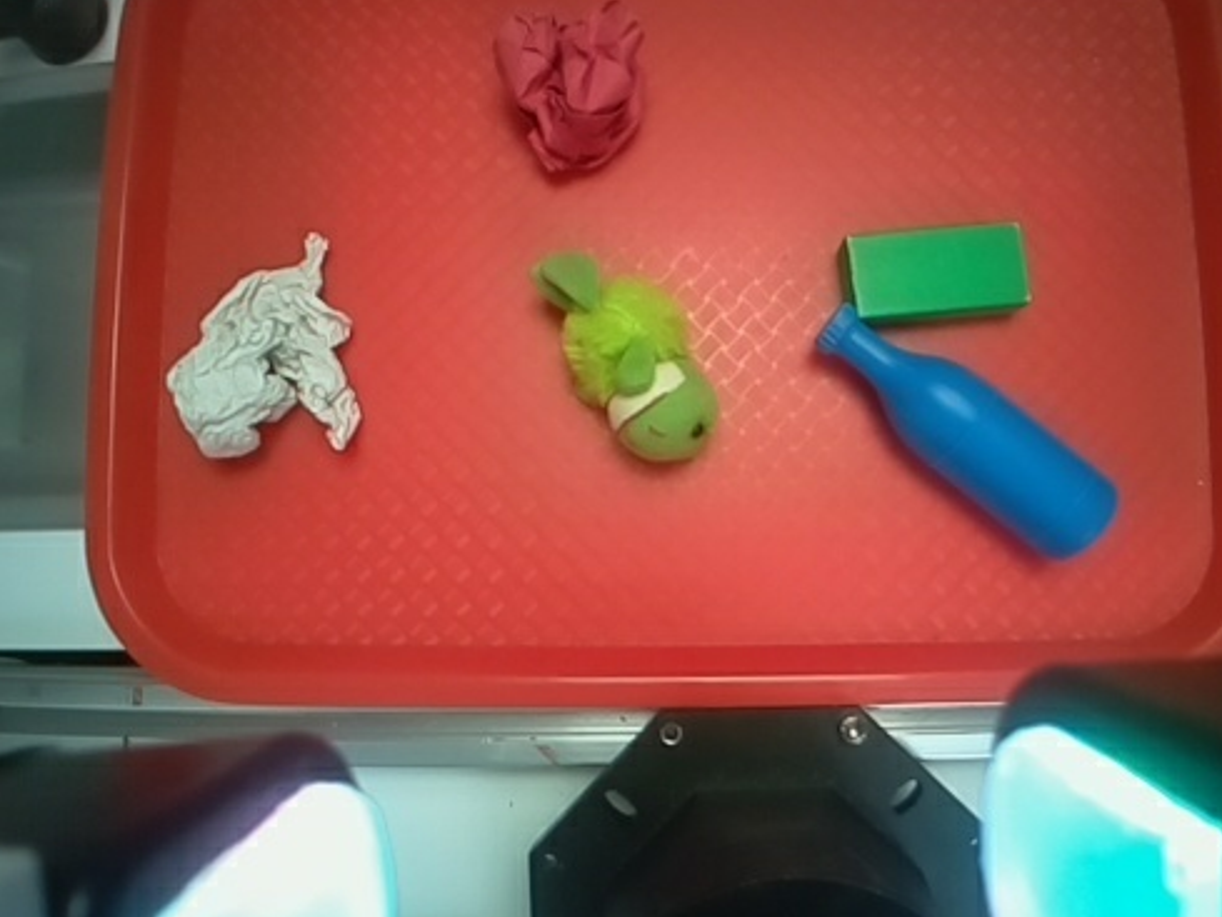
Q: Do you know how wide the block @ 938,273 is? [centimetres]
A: 3.1 centimetres
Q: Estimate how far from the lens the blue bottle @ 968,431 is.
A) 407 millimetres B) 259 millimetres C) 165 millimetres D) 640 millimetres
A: B) 259 millimetres
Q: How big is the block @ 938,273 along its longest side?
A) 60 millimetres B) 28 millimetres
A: A) 60 millimetres
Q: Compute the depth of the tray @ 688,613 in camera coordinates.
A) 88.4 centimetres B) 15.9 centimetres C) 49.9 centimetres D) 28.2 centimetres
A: D) 28.2 centimetres
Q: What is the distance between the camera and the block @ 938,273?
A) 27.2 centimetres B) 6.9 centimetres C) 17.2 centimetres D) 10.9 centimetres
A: A) 27.2 centimetres
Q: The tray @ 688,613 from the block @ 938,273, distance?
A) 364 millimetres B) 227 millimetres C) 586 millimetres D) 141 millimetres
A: D) 141 millimetres
